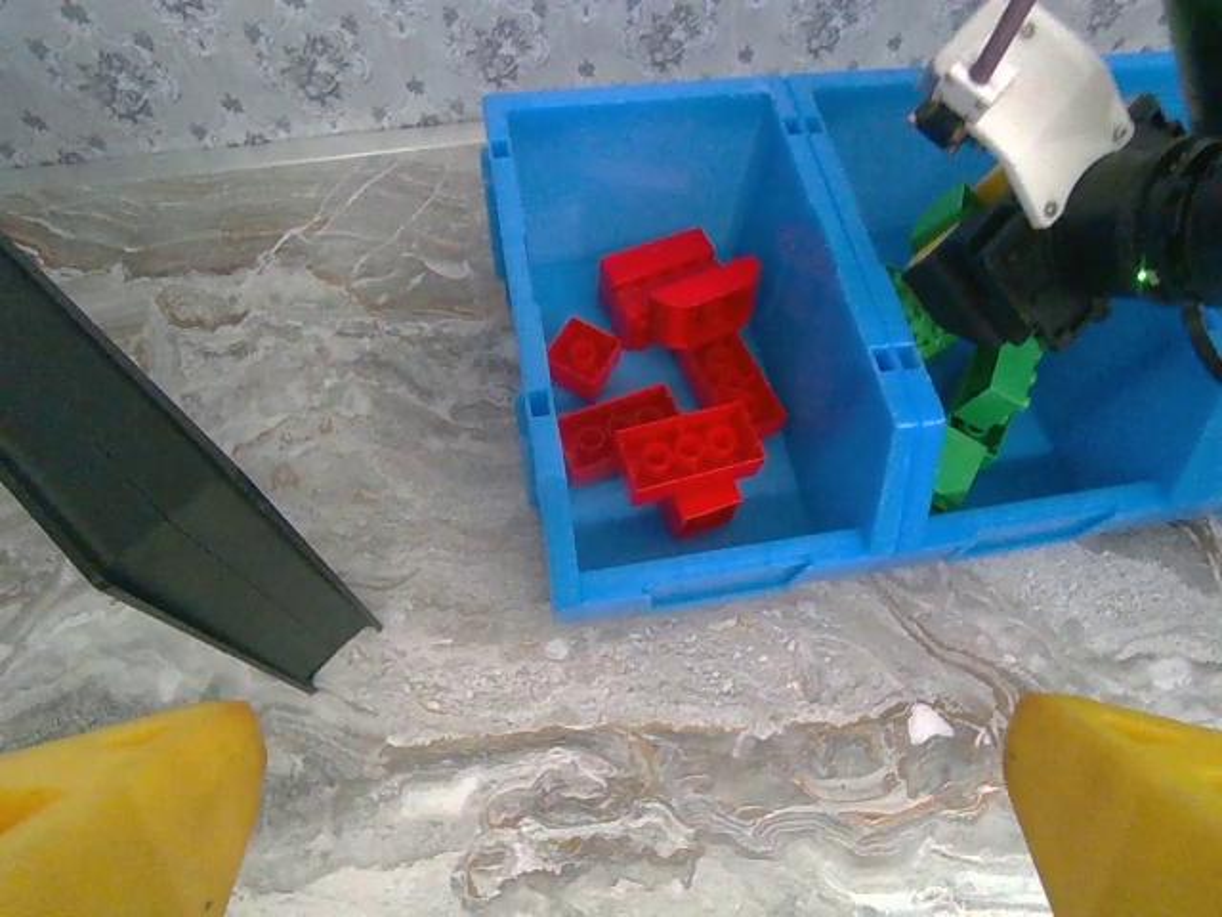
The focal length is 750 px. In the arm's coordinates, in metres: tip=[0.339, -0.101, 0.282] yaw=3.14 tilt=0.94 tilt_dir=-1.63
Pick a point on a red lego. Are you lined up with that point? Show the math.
Red lego: pixel (583, 354)
Going straight down, the gripper lands at: (585, 823)
Gap right in the picture ≈ -0.007 m
Gap up in the picture ≈ 0.228 m
Picture right, in the arm's axes = (cos(yaw), sin(yaw)) = (cos(3.14), sin(3.14)) = (-1.000, 0.002)
Picture up, in the arm's axes = (-sin(yaw), cos(yaw)) = (-0.002, -1.000)
Move = gap right × picture right + gap up × picture up = -0.007 × (-1.000, 0.002) + 0.228 × (-0.002, -1.000) = (0.007, -0.228) m
Goal = tip + move = (0.339, -0.101) + (0.007, -0.228) = (0.346, -0.329) m
Distance to move = √(0.007² + (-0.228)²) = 0.228 m
Lined up (within 0.02 m)? 0.228 ≥ 0.02, so no
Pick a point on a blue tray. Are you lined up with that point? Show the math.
Blue tray: pixel (804, 172)
Going straight down, the gripper lands at: (585, 823)
Gap right in the picture ≈ 0.093 m
Gap up in the picture ≈ 0.270 m
Picture right, in the arm's axes = (cos(yaw), sin(yaw)) = (cos(3.14), sin(3.14)) = (-1.000, 0.002)
Picture up, in the arm's axes = (-sin(yaw), cos(yaw)) = (-0.002, -1.000)
Move = gap right × picture right + gap up × picture up = 0.093 × (-1.000, 0.002) + 0.270 × (-0.002, -1.000) = (-0.094, -0.270) m
Goal = tip + move = (0.339, -0.101) + (-0.094, -0.270) = (0.245, -0.371) m
Distance to move = √((-0.094)² + (-0.270)²) = 0.286 m
Lined up (within 0.02 m)? 0.286 ≥ 0.02, so no
